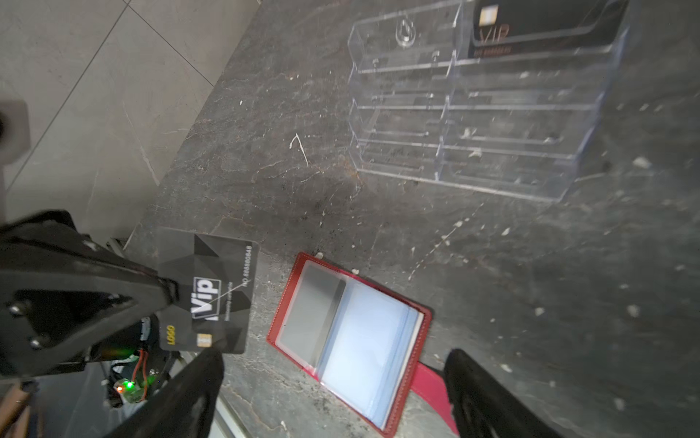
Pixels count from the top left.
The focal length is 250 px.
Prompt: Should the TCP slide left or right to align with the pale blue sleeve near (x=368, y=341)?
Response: right

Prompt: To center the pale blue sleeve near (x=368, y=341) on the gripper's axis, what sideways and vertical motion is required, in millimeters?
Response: right by 33 / down by 112

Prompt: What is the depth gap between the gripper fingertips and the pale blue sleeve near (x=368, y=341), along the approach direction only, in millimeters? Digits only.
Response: 95

